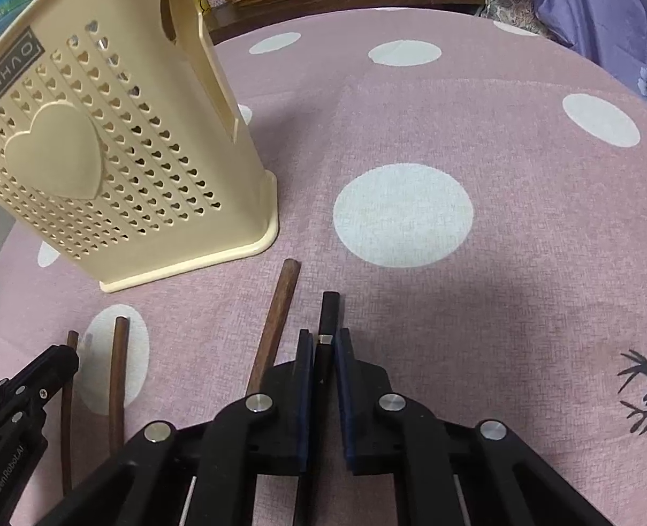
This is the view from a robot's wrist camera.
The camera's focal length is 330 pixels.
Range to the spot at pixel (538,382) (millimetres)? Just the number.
102
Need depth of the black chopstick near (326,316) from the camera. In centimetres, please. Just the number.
14
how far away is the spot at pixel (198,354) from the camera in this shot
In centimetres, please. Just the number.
15
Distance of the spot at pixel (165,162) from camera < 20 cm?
yes
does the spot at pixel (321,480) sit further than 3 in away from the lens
yes
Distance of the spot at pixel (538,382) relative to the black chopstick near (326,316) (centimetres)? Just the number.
9
